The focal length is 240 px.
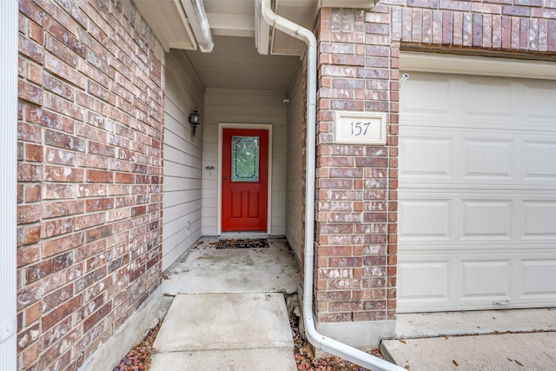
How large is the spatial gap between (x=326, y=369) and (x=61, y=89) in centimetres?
200

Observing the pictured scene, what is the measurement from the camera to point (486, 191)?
1.84 metres

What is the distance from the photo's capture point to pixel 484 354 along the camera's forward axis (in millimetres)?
1435

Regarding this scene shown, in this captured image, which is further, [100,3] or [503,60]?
[503,60]

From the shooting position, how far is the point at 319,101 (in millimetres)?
1543

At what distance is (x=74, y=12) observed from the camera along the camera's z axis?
1.06 metres

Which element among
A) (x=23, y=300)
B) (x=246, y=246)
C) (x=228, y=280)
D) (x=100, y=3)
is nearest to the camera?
(x=23, y=300)

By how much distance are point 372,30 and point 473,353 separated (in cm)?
212

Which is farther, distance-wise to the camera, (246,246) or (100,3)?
(246,246)

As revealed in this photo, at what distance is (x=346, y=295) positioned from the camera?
5.01 feet

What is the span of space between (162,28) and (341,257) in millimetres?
2139

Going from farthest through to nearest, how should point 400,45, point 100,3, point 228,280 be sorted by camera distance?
point 228,280
point 400,45
point 100,3

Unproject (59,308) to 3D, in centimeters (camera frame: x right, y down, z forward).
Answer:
(-92, 52, 100)

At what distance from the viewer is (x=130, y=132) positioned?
1524mm

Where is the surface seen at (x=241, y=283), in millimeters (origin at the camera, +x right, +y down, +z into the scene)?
(-327, 869, 2084)

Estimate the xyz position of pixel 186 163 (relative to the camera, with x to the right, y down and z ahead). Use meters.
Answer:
(-1.15, -0.27, 2.96)

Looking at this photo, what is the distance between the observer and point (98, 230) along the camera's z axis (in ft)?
4.07

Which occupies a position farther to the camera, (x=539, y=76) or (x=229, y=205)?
(x=229, y=205)

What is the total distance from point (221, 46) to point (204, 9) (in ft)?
2.29

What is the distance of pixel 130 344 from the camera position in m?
1.50

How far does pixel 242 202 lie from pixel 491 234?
120 inches

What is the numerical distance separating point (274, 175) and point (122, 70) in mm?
2662

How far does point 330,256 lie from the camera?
1.52m
